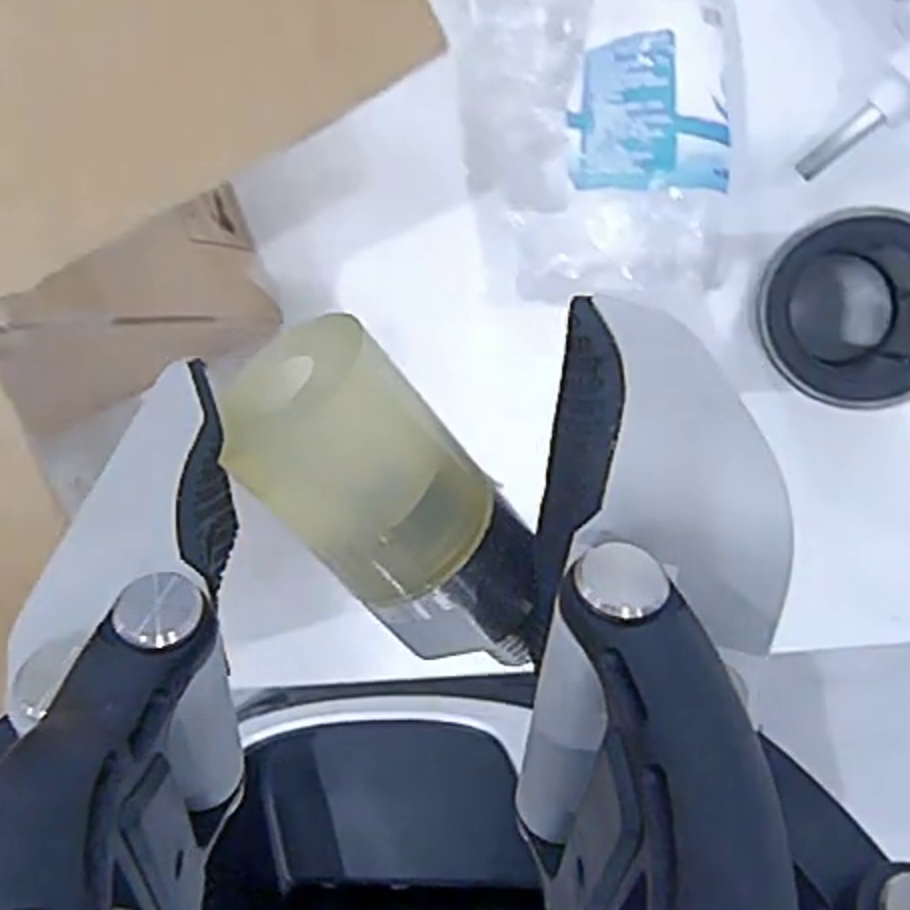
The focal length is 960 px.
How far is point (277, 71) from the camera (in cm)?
18.9
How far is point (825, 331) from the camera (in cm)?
24.8
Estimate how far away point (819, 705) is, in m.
0.88
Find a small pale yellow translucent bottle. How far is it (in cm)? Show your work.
Location: (335, 443)
Opposite edges: (327, 564), (461, 447)
Span in pixels = sqrt((461 - 327)^2 + (564 - 447)^2) = 178 px
Actual span ≈ 2.2 cm
Depth = focal length * actual span / span in pixels = 960 * 2.2 / 178 = 11.9 cm
